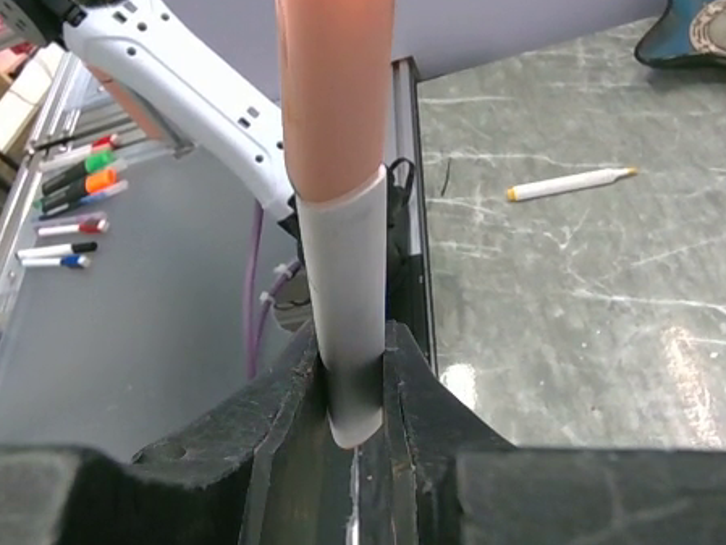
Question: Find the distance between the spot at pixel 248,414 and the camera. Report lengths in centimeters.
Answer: 9.1 cm

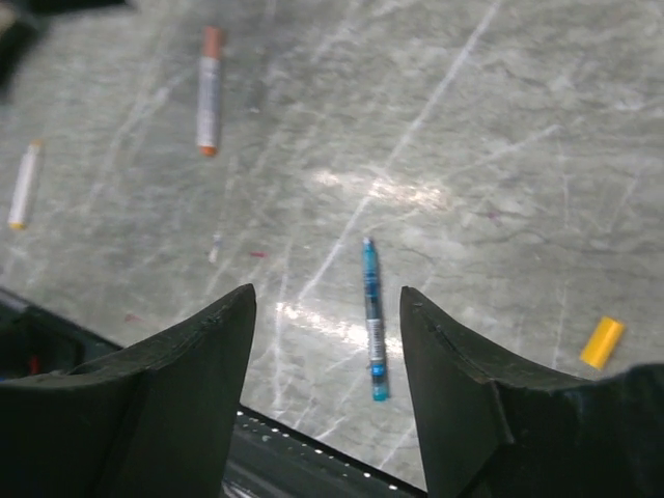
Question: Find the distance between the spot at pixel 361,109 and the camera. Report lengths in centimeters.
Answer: 32.5 cm

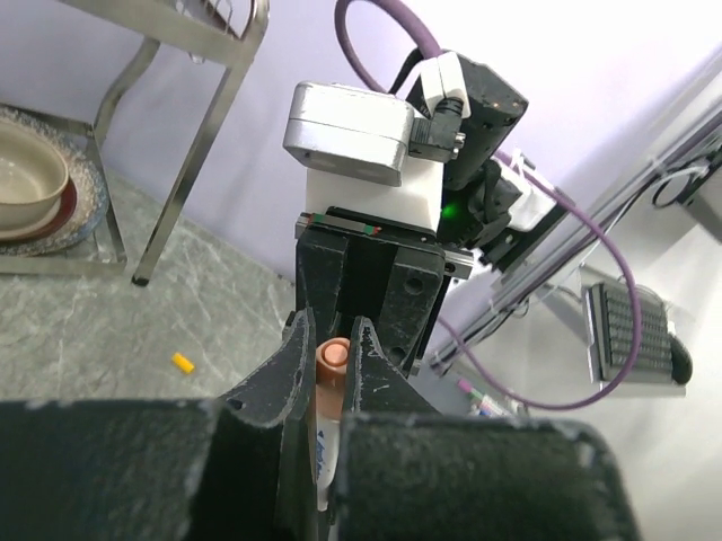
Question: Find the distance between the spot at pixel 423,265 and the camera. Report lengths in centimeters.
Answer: 17.5 cm

